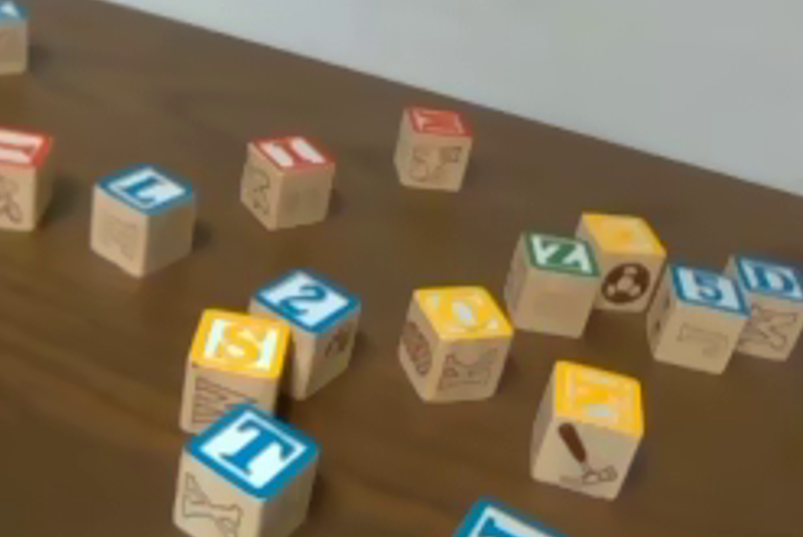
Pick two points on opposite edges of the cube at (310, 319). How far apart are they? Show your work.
Actual span: about 4.0 cm
Edges: (290, 276), (336, 376)
Span in pixels = sqrt((336 - 290)^2 + (376 - 276)^2) = 110 px
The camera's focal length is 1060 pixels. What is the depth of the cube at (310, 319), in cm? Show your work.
Depth = focal length * actual span / span in pixels = 1060 * 4.0 / 110 = 38.5 cm
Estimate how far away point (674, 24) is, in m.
0.580
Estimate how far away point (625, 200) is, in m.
0.558
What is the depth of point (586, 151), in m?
0.602
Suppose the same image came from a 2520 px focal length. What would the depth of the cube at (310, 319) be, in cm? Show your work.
Depth = focal length * actual span / span in pixels = 2520 * 4.0 / 110 = 91.6 cm
